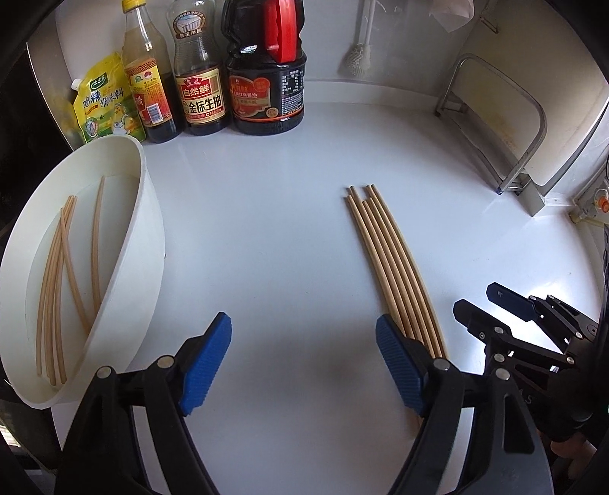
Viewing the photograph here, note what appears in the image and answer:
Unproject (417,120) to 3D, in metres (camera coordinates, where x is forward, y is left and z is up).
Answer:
(0.330, -0.203, 0.239)

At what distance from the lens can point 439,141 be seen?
306mm

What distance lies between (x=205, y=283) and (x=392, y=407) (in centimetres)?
18.6

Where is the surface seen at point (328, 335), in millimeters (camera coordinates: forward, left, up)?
(172, -19, -62)

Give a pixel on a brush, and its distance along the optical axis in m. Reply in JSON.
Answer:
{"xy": [360, 57], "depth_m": 0.252}

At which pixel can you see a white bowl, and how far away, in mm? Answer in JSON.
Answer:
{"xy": [126, 274], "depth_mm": 109}

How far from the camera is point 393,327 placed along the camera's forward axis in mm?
101

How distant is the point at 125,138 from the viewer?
6.30 inches

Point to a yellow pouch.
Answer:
(103, 103)

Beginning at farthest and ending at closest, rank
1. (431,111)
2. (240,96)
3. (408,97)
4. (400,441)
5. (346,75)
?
(431,111)
(408,97)
(346,75)
(240,96)
(400,441)

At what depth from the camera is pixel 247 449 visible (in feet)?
0.415

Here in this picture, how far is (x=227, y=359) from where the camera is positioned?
0.520ft

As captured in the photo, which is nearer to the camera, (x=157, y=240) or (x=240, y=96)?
(x=157, y=240)

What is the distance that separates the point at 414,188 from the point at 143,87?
36.5 cm

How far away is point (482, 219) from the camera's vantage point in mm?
237

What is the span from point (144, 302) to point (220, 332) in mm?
85

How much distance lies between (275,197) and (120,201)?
176 mm

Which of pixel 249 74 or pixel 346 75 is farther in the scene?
pixel 346 75

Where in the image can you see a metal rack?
(495,126)

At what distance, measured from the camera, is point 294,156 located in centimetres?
25.9

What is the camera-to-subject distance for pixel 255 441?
130 mm
